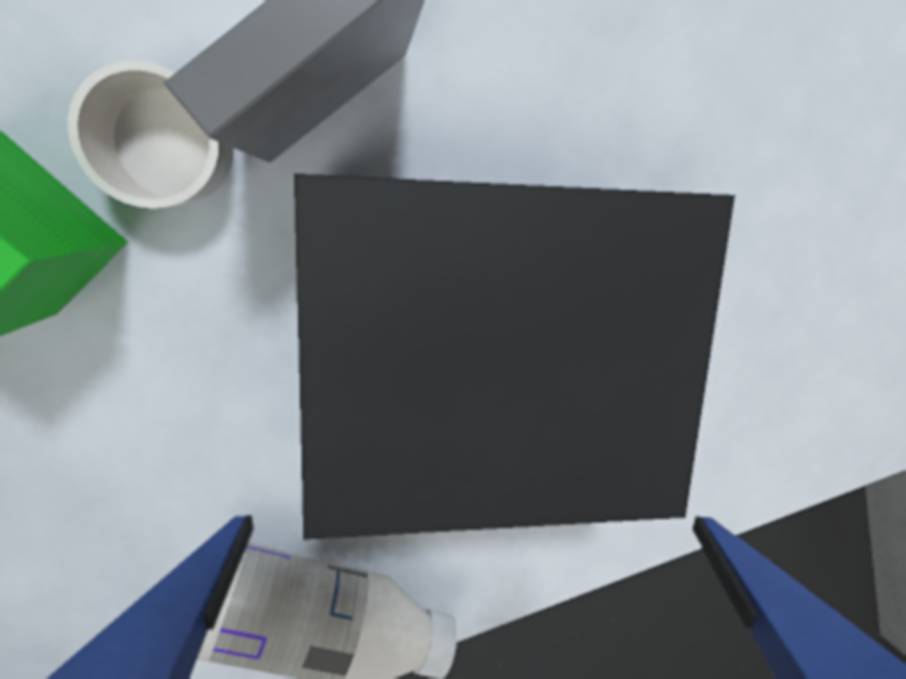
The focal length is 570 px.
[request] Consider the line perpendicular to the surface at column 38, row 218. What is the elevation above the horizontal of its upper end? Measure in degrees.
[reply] 0 degrees
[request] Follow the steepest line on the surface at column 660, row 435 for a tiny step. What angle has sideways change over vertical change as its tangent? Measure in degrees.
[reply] 90 degrees
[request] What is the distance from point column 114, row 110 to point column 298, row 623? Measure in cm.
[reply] 23.1 cm
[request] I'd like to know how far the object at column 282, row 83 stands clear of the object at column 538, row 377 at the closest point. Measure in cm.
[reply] 1.7 cm
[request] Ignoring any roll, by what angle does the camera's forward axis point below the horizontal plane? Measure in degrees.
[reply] 73 degrees
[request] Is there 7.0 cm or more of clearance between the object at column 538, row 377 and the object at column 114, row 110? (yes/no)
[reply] no
